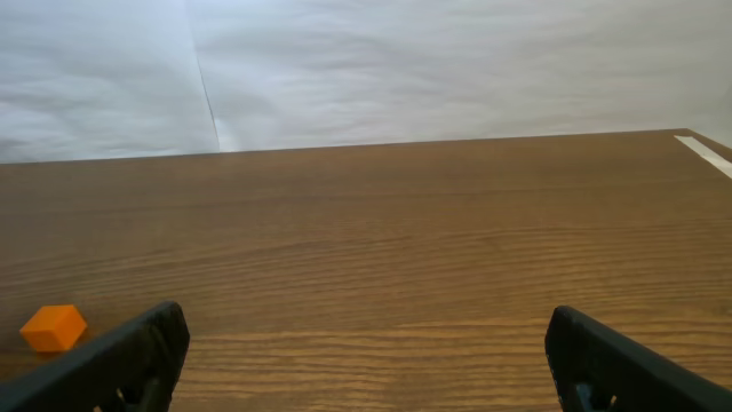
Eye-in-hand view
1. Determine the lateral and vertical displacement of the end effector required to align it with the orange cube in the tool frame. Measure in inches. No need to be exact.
left: 10 inches, down: 6 inches
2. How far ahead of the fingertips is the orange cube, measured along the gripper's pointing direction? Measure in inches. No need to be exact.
6 inches
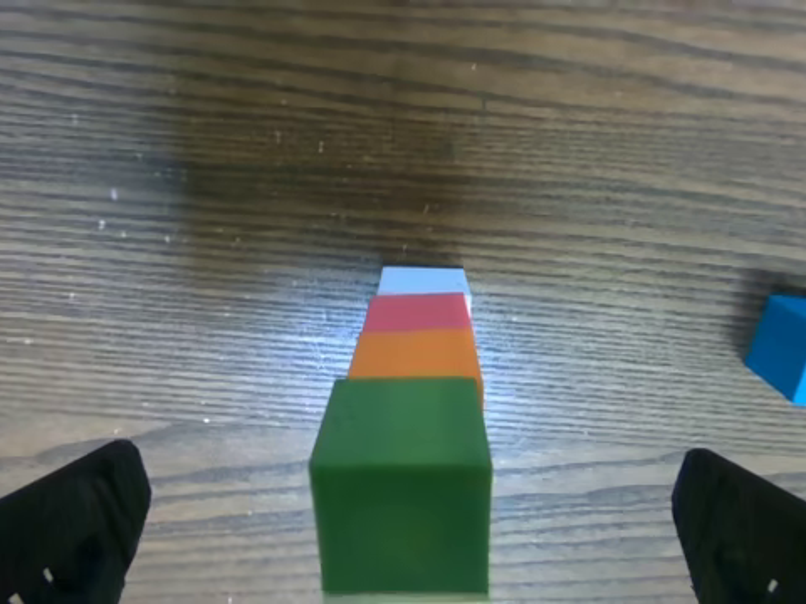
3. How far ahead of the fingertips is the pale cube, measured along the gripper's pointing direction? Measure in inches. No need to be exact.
3 inches
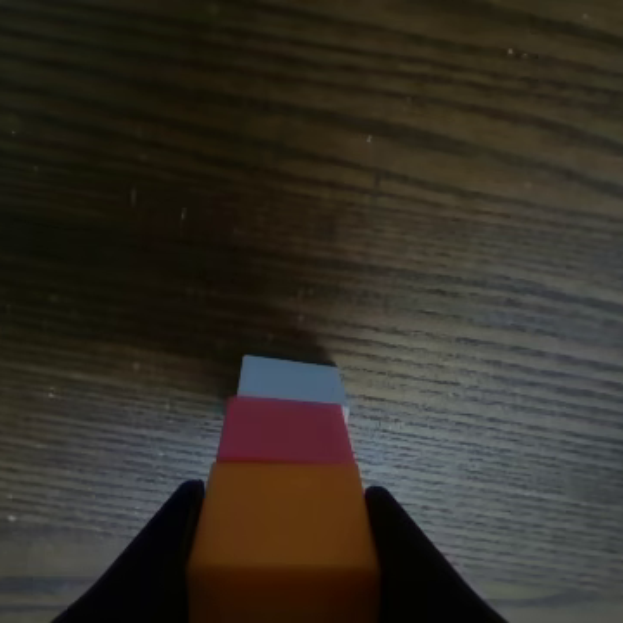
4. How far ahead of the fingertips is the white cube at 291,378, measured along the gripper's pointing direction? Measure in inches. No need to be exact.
2 inches
